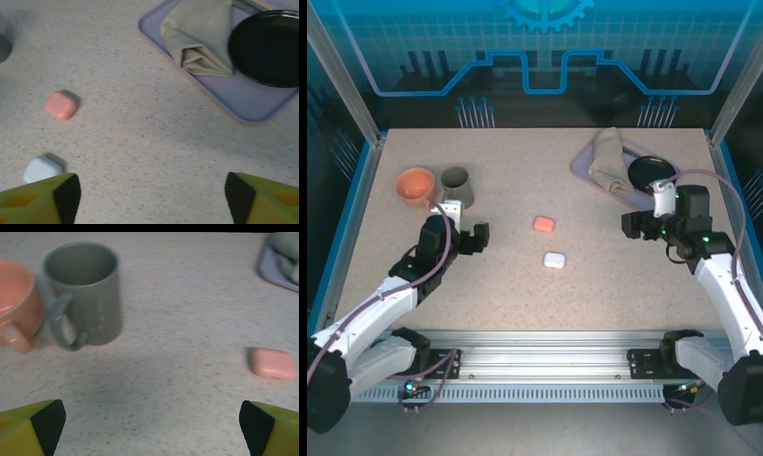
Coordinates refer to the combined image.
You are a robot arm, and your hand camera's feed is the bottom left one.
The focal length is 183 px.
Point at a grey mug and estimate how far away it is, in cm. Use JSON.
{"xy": [89, 292], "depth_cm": 18.2}
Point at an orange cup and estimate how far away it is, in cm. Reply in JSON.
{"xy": [14, 292], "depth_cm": 26.1}
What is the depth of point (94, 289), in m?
0.182
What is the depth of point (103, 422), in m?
0.216
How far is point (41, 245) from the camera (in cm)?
40.1
